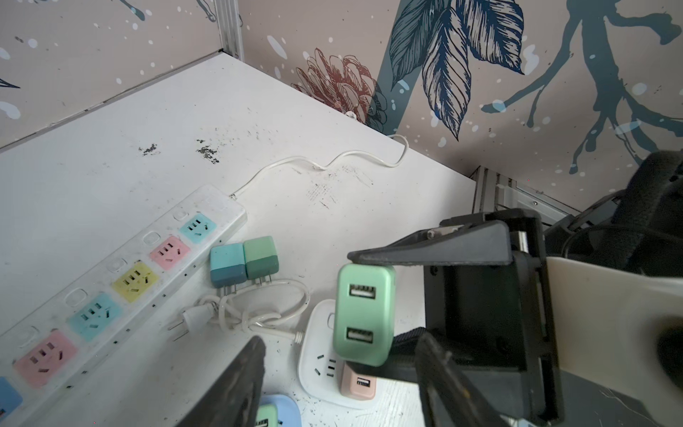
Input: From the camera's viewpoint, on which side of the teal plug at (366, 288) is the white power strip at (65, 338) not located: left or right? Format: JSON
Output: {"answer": "right"}
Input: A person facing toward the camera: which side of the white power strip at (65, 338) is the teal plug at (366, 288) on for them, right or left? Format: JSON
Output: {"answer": "left"}
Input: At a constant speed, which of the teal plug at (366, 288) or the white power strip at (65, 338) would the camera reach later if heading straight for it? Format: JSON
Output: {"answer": "the white power strip"}
